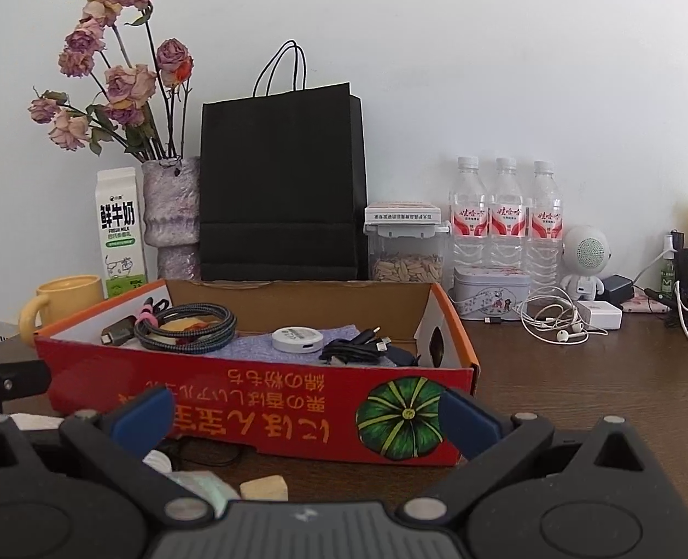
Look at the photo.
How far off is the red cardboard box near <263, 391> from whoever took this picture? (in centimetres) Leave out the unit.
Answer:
23.5
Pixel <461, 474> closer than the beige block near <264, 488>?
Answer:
yep
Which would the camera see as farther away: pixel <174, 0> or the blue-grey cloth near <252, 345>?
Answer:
pixel <174, 0>
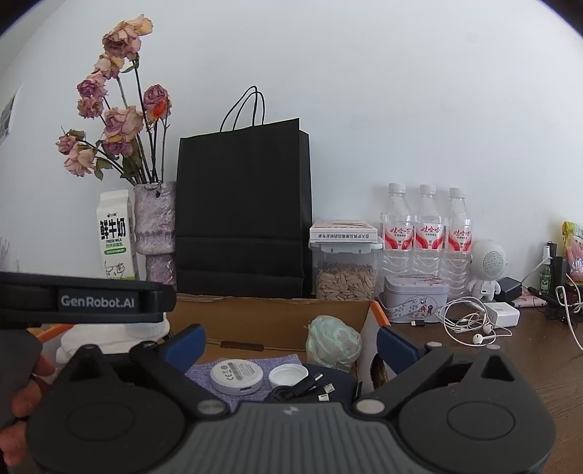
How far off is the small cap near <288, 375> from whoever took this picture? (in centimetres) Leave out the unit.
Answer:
19.1
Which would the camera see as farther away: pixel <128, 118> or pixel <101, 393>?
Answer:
pixel <128, 118>
